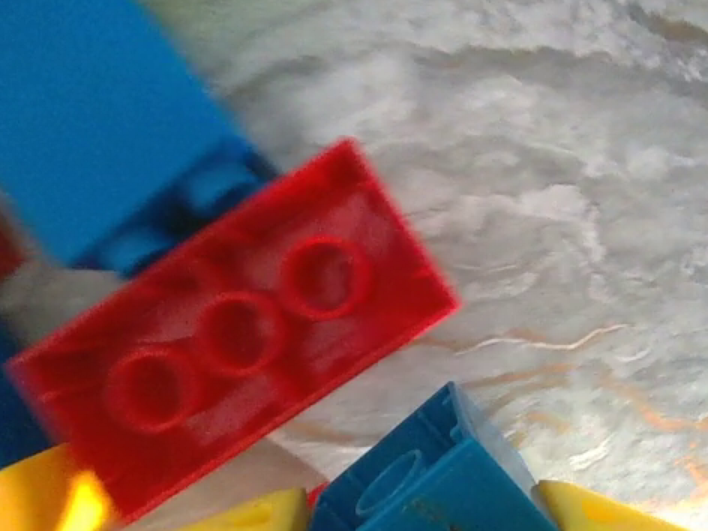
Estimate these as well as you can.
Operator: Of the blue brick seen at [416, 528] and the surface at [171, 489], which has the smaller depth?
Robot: the blue brick seen at [416, 528]
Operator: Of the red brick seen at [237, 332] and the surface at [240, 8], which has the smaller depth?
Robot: the red brick seen at [237, 332]
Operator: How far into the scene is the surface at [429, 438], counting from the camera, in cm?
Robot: ~8.6 cm
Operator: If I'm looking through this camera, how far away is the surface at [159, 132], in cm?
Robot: ~8.6 cm
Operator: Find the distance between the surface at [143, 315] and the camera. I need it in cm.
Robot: ~9.9 cm
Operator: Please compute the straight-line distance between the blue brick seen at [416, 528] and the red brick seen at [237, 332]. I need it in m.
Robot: ~0.042 m
